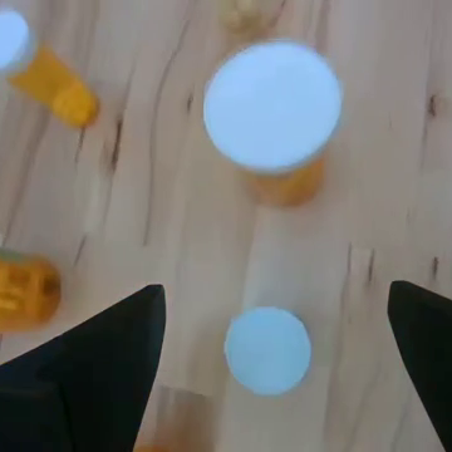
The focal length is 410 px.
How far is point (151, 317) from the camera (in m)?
0.092
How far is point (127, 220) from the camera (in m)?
0.201
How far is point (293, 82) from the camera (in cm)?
12.8
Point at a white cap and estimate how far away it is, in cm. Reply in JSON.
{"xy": [274, 93], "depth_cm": 12.8}
